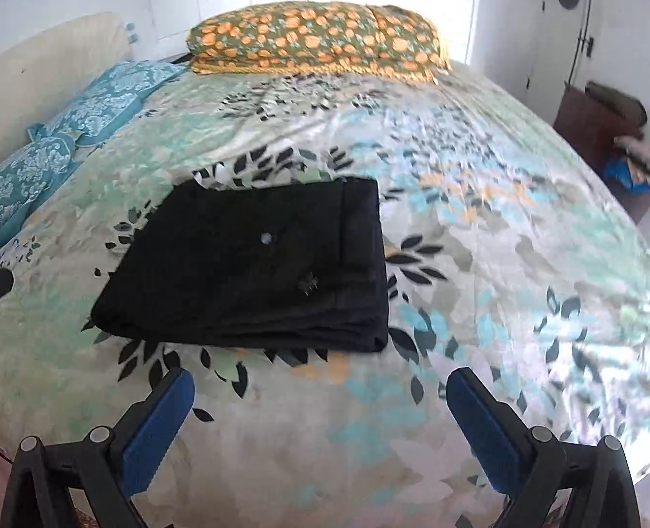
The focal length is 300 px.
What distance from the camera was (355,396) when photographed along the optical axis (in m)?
0.238

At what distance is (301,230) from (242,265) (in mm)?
69

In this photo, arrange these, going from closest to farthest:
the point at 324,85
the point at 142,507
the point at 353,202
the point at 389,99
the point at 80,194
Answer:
the point at 142,507
the point at 353,202
the point at 80,194
the point at 389,99
the point at 324,85

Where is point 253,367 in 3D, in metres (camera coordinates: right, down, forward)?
(-0.065, 0.095, 0.257)

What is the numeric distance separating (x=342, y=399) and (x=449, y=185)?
14.65 inches

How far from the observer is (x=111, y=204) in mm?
460

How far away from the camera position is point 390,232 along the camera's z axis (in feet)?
1.238

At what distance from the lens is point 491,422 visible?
69mm

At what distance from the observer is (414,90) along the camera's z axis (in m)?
0.771

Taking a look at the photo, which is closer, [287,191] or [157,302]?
[157,302]

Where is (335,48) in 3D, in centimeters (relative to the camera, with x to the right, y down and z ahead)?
(4.0, -72.9, 81.6)

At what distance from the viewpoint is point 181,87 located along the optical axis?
940mm

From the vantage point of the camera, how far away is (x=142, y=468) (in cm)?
5.7

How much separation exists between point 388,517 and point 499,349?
19.3 cm

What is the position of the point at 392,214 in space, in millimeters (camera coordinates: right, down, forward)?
(93, -69, 400)

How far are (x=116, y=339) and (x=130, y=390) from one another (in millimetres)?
72

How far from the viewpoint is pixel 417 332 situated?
27.8 centimetres

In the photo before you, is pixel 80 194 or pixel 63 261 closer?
pixel 63 261

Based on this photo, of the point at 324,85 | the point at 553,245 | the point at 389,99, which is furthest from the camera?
the point at 324,85

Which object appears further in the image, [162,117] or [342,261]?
[162,117]

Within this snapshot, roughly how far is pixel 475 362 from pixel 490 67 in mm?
3051

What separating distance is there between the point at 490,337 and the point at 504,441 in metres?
0.243

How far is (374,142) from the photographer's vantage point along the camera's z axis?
53.2cm
